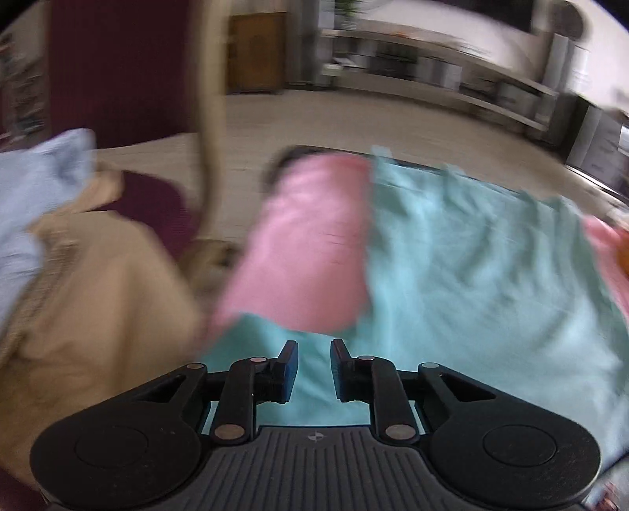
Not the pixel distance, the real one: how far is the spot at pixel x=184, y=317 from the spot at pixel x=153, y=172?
approx 116.3 cm
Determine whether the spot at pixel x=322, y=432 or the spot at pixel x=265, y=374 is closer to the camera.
The spot at pixel x=322, y=432 is nearer.
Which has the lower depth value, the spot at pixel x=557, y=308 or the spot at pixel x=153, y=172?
That would be the spot at pixel x=557, y=308.
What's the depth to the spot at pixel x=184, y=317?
It's about 18.1 cm away.
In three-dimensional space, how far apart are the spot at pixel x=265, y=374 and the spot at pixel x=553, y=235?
Roughly 39.7 cm.
